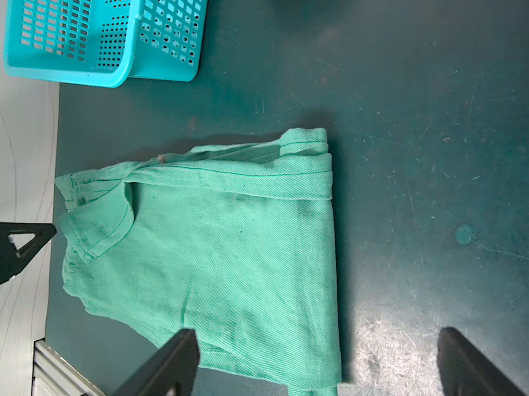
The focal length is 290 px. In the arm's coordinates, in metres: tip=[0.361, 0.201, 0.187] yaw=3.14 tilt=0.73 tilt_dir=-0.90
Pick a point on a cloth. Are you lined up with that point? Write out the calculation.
Cloth: pixel (200, 235)
Going straight down, the gripper lands at: (404, 267)
Error right in the picture ≈ -0.235 m
Error up in the picture ≈ 0.017 m
Picture right, in the arm's axes = (cos(yaw), sin(yaw)) = (cos(3.14), sin(3.14)) = (-1.000, 0.002)
Picture up, in the arm's axes = (-sin(yaw), cos(yaw)) = (-0.002, -1.000)
Move = error right × picture right + error up × picture up = -0.235 × (-1.000, 0.002) + 0.017 × (-0.002, -1.000) = (0.235, -0.017) m
Target = tip + move = (0.361, 0.201) + (0.235, -0.017) = (0.596, 0.184) m
Distance to move = √(0.235² + (-0.017)²) = 0.236 m
Lined up (within 0.02 m)? 0.236 ≥ 0.02, so no
